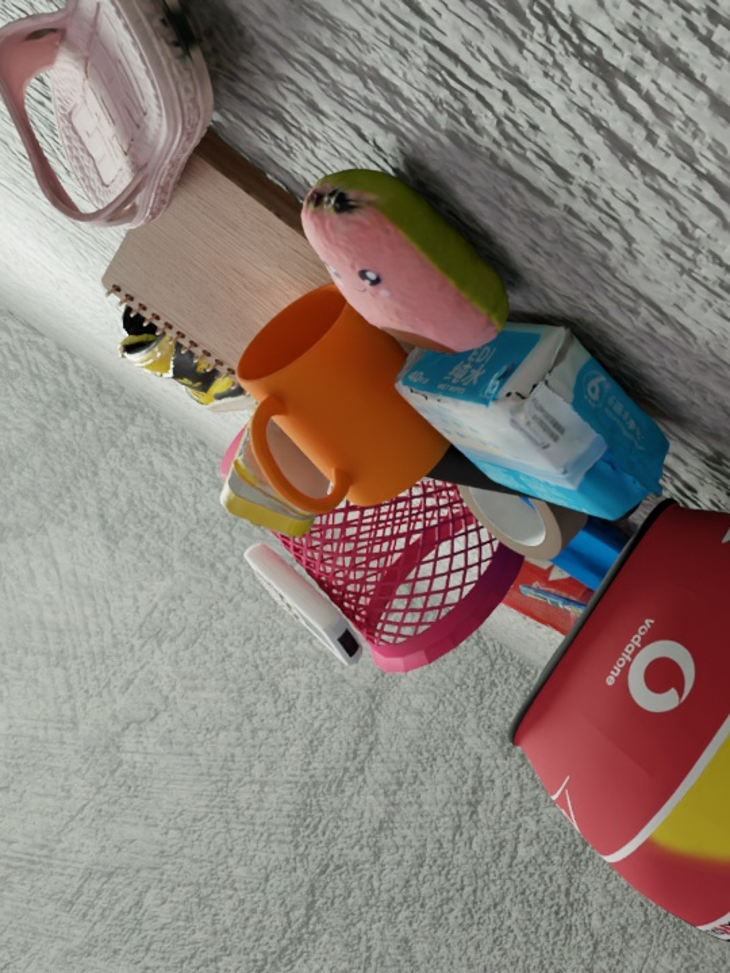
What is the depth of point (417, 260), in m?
0.524
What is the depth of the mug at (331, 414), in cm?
66.1
